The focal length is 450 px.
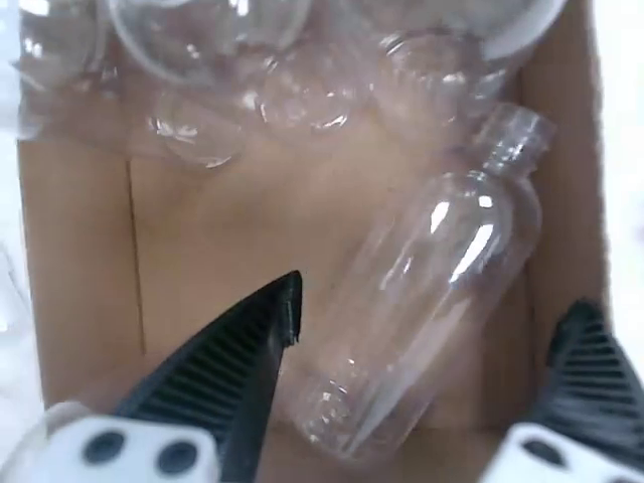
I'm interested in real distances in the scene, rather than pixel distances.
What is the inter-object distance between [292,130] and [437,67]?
0.187 ft

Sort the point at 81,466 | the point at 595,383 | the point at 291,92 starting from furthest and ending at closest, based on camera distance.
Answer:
the point at 291,92, the point at 595,383, the point at 81,466

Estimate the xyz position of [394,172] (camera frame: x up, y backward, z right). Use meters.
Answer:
(0.026, -0.168, 0.024)

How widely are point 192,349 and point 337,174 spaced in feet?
0.303

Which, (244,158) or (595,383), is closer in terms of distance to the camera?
(595,383)

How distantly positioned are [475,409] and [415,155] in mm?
97

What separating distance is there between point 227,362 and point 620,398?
7.8cm

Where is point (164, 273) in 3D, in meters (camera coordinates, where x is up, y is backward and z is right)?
(-0.013, -0.183, -0.067)

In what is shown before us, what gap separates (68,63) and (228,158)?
0.084 meters

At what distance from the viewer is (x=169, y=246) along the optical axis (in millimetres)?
182

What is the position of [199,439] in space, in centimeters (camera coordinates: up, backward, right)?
(-3.3, -7.6, -2.2)

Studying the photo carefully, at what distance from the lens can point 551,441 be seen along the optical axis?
0.243 feet

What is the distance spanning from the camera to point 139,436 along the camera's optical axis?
0.075 metres

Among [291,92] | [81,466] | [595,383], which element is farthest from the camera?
[291,92]

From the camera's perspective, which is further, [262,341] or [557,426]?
[262,341]

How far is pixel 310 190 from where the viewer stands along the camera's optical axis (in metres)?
0.173

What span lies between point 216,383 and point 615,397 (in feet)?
0.253

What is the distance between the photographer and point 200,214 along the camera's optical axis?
180 mm

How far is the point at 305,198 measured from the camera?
173 mm

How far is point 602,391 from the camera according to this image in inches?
3.41

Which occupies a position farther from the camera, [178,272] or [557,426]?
[178,272]

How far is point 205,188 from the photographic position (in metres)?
0.179

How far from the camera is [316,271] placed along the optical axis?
173mm
